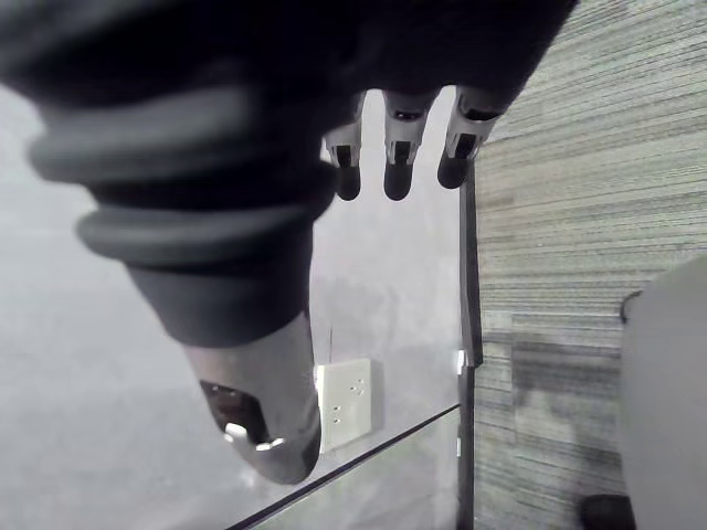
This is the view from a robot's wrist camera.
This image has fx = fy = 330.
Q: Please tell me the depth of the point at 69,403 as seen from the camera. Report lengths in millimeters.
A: 199 mm.
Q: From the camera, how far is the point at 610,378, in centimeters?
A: 53.9 cm.
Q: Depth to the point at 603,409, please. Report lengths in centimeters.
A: 53.9 cm.
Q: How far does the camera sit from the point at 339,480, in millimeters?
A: 384 mm.
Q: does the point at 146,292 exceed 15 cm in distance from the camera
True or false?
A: False.
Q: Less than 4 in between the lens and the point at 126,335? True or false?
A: False.
